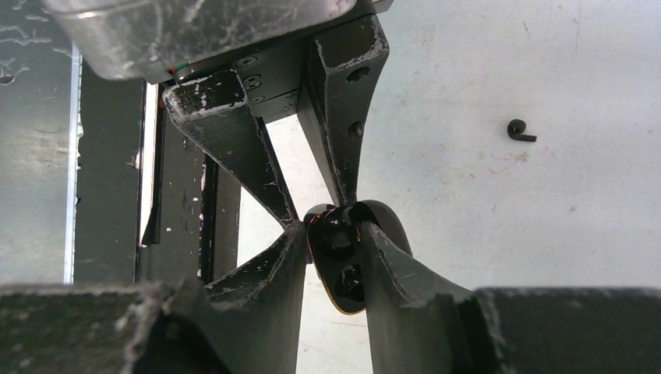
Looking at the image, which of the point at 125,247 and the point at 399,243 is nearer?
the point at 399,243

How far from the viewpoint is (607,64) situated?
31.7 centimetres

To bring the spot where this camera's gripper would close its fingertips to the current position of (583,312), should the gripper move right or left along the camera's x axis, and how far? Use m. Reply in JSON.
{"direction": "right", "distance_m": 0.025}

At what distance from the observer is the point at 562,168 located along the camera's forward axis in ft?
1.051

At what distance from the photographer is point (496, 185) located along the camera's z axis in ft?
1.051

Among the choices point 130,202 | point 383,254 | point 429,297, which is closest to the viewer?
point 429,297

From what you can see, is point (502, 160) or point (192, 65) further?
point (502, 160)

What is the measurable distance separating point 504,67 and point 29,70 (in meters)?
0.445

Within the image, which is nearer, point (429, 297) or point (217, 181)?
point (429, 297)

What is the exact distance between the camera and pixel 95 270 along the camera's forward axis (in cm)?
31.3

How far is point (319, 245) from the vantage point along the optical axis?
0.152m

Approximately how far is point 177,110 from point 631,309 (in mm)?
94

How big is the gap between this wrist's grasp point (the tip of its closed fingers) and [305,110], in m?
0.054

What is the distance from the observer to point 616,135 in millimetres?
320

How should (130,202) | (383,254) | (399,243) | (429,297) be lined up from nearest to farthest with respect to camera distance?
(429,297) < (383,254) < (399,243) < (130,202)

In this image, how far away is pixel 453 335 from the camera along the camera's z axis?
4.5cm

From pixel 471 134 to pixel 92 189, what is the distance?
361mm

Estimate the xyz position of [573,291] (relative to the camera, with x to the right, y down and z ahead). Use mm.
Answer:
(25, 11, 34)

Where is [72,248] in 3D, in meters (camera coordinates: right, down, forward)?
(-0.247, 0.058, 0.314)

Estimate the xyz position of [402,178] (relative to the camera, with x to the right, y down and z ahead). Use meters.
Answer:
(0.066, -0.009, 0.319)

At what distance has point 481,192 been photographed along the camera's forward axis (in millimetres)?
320

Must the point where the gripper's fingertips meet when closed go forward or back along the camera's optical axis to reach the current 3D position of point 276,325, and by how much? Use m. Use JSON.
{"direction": "back", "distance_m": 0.064}

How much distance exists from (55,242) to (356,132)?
1.094 ft

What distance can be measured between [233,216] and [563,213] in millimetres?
318

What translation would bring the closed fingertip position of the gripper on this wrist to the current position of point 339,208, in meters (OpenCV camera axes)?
(0.004, -0.008, 0.004)

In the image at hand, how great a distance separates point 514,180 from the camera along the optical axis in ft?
1.051
